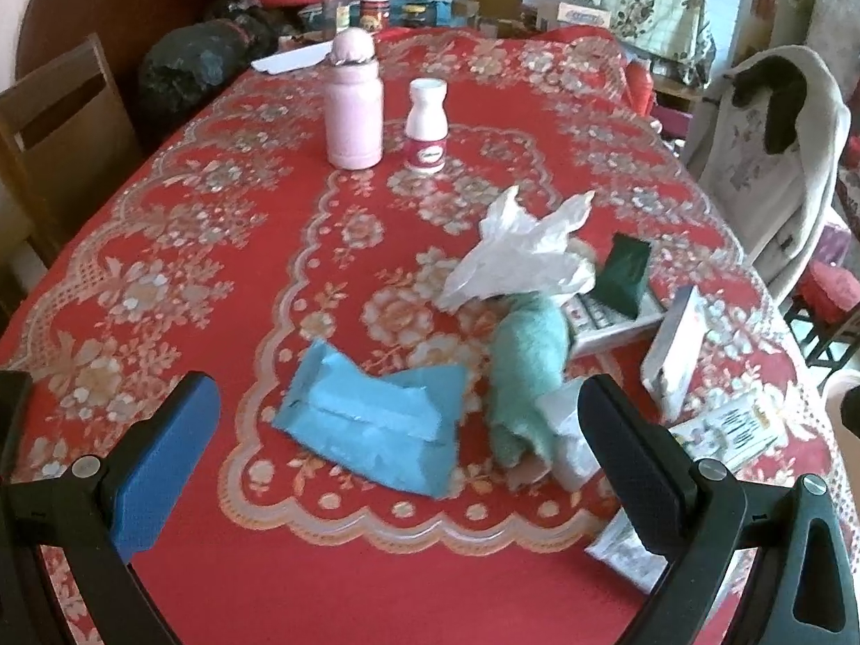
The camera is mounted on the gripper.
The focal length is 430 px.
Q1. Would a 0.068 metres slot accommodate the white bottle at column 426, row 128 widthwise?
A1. yes

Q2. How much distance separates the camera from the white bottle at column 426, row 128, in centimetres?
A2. approximately 47.6 centimetres

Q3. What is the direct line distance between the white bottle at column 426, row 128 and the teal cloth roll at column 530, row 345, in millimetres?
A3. approximately 305 millimetres

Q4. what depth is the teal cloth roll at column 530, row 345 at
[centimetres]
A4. approximately 25.6 centimetres

